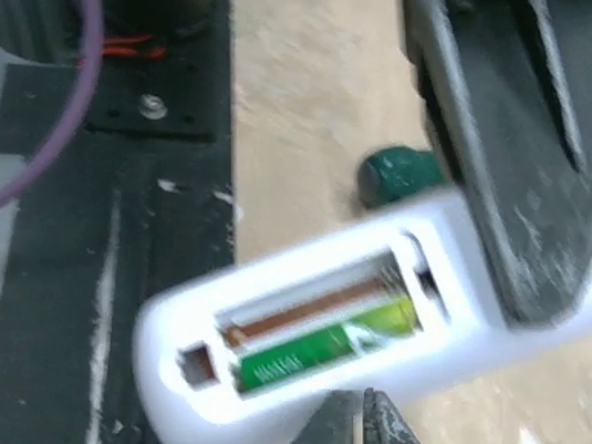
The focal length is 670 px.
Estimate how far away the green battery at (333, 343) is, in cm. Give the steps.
Actual size ≈ 4.4 cm
Edge pixels: (238, 381), (415, 312)
Size in pixels = √((415 − 238)² + (381 − 312)²) = 190 px
Depth = focal length × actual size / size in pixels = 670 × 4.4 / 190 = 15.5 cm
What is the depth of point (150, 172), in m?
0.360
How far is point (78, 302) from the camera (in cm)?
31.3
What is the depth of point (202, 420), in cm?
15.3
